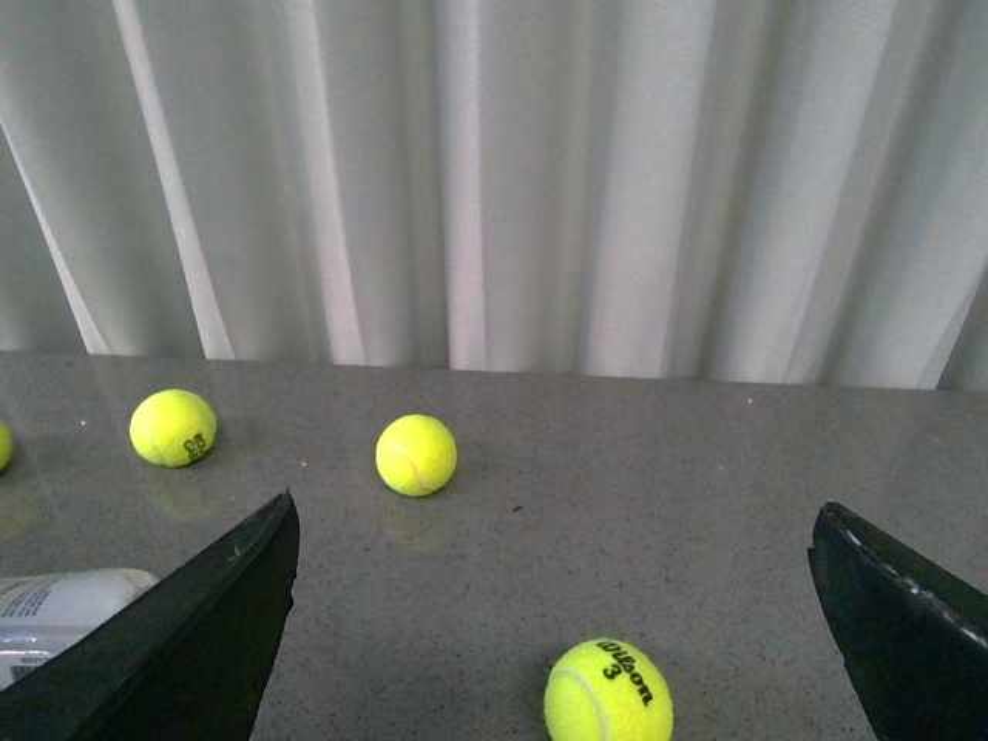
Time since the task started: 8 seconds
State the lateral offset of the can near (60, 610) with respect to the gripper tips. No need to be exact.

Left: 10 inches

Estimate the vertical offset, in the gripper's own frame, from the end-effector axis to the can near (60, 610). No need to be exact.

Down: 8 inches

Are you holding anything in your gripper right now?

No, the gripper is open and isn't holding anything.

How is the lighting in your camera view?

The lighting is soft and somewhat dim, without harsh shadows.

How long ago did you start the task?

I started the task 8 seconds ago.

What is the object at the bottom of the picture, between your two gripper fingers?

A yellow tennis ball

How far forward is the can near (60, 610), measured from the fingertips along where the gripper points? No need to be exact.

6 inches

